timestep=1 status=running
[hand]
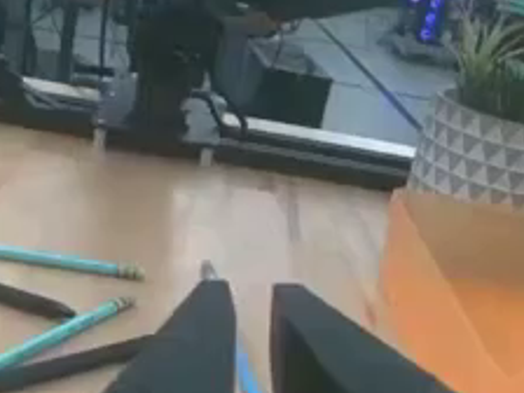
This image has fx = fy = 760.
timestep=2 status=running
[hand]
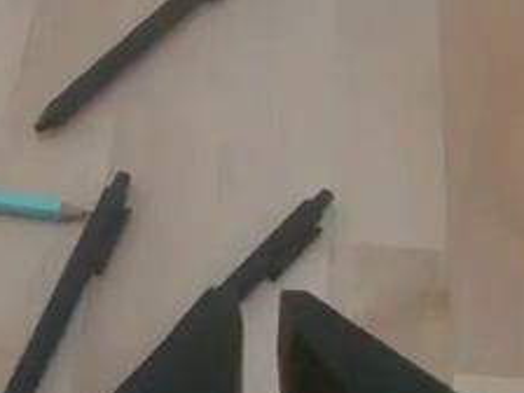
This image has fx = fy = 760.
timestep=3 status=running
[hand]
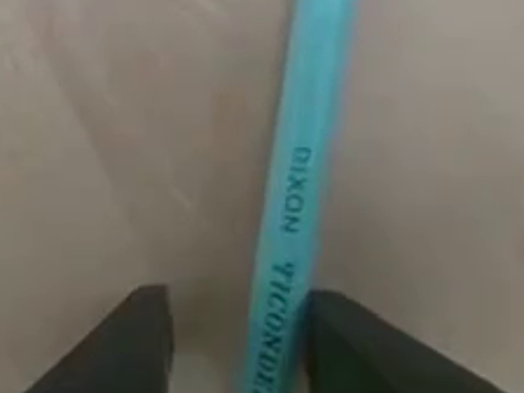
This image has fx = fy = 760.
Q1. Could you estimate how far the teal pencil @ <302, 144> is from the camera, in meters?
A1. 0.096 metres.

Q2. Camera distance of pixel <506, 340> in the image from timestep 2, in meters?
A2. 0.302 metres.

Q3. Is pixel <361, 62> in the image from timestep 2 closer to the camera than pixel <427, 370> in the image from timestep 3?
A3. No.

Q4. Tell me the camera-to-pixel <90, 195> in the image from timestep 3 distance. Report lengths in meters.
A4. 0.096 metres.

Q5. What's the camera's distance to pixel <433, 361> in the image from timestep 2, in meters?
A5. 0.295 metres.

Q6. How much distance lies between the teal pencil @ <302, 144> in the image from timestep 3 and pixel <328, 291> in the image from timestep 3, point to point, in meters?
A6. 0.020 metres.

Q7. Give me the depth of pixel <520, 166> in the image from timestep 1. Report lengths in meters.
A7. 0.644 metres.

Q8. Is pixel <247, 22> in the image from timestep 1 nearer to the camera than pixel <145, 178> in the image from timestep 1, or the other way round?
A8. Pixel <247, 22> in the image from timestep 1.

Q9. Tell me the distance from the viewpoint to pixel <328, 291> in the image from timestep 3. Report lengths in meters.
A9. 0.101 metres.

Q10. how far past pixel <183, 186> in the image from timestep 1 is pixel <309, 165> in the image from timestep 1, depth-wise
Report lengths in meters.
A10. 0.108 metres.

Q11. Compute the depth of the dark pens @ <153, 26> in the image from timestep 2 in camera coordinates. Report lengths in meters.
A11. 0.345 metres.

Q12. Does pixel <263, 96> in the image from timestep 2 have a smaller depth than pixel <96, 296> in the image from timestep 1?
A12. Yes.

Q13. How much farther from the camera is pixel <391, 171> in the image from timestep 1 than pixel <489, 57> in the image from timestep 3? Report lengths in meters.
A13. 0.732 metres.

